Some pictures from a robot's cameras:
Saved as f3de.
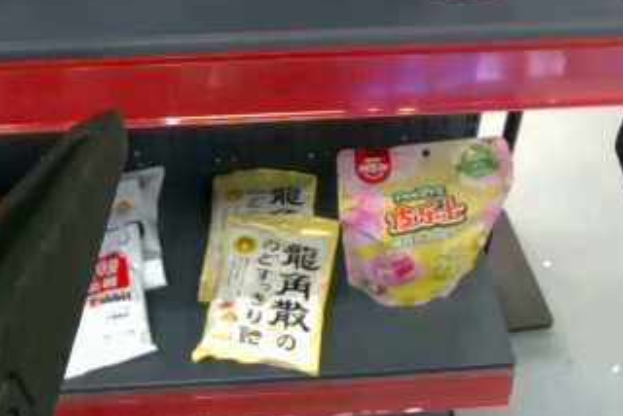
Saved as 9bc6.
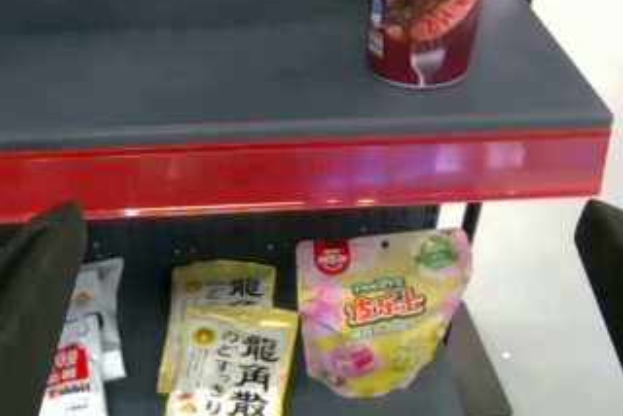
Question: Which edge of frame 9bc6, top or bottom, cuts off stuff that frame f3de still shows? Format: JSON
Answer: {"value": "bottom"}

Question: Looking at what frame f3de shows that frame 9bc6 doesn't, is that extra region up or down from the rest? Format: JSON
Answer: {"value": "down"}

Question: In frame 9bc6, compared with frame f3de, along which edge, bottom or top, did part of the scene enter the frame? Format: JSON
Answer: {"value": "top"}

